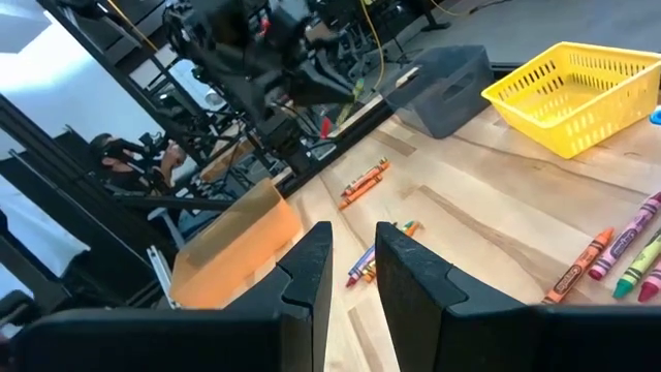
Fill the blank with left or right so the sentence is correct for the camera view: 'The gripper is not to the ___ of the crayon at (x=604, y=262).'
Right.

To slide the crayon away from the centre of the photo, which side of it should I push, right or left?
Left.

